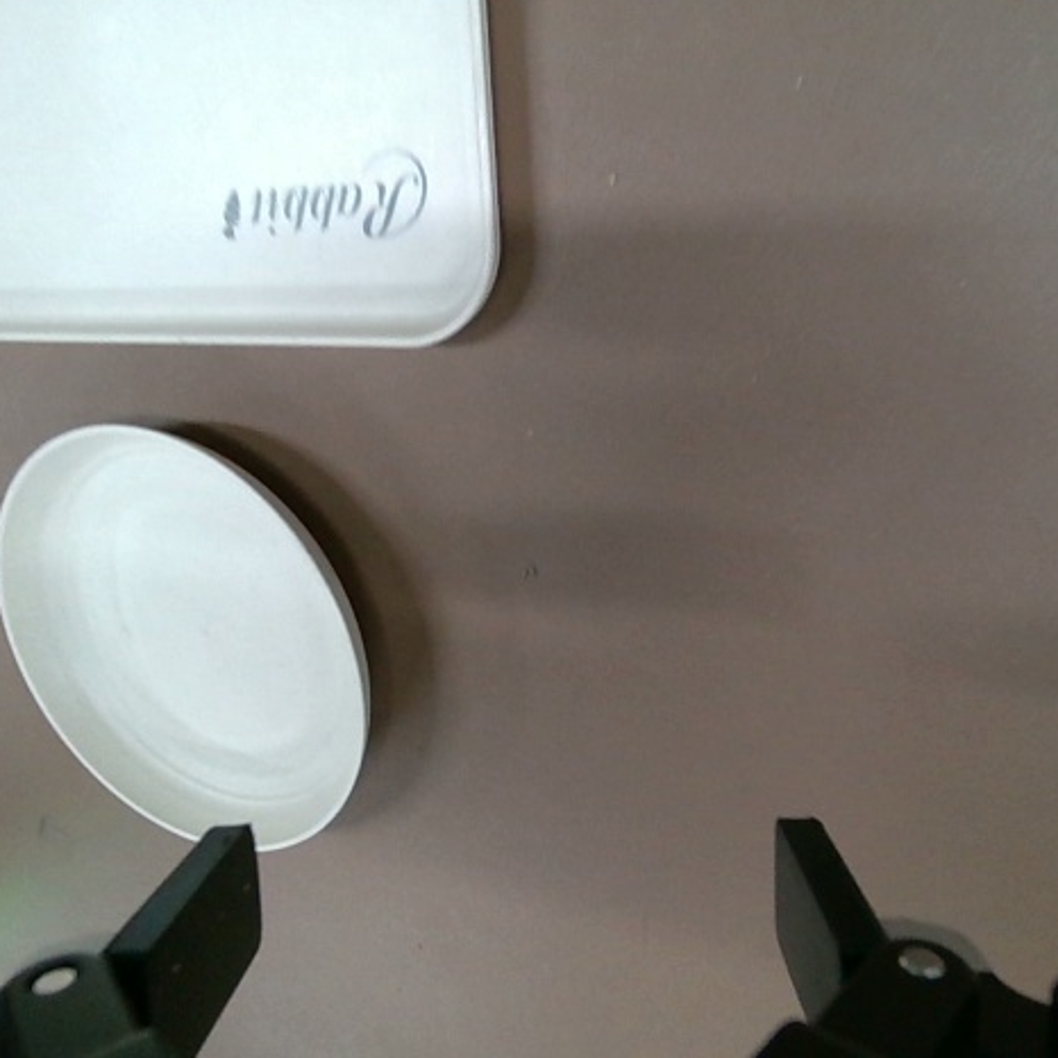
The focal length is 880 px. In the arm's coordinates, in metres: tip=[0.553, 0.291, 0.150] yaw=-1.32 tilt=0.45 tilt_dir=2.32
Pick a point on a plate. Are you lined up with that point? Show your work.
Plate: pixel (185, 627)
Going straight down, the gripper lands at: (714, 559)
Offset right in the image ≈ -0.245 m
Offset up in the image ≈ -0.066 m
Image right, in the arm's axes = (cos(yaw), sin(yaw)) = (cos(-1.32), sin(-1.32)) = (0.248, -0.969)
Image up, in the arm's axes = (-sin(yaw), cos(yaw)) = (0.969, 0.248)
Move = offset right × image right + offset up × image up = -0.245 × (0.248, -0.969) + (-0.066) × (0.969, 0.248) = (-0.125, 0.221) m
Target = tip + move = (0.553, 0.291) + (-0.125, 0.221) = (0.428, 0.512) m
Length of the move = √((-0.125)² + 0.221²) = 0.254 m
Lined up (within 0.02 m)? 0.254 ≥ 0.02, so no
